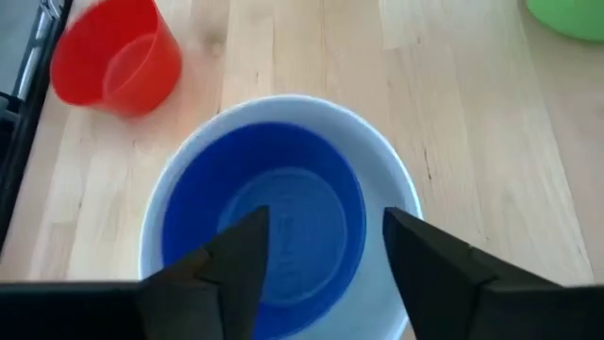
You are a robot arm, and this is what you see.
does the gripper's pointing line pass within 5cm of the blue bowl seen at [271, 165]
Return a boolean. True
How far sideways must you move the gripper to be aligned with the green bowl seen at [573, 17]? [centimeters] right: 15
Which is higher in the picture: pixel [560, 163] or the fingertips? Pixel [560, 163]
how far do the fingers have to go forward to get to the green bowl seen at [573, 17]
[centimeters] 11
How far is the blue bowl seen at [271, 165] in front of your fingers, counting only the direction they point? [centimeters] 11
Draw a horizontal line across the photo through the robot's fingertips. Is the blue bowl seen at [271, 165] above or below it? Above
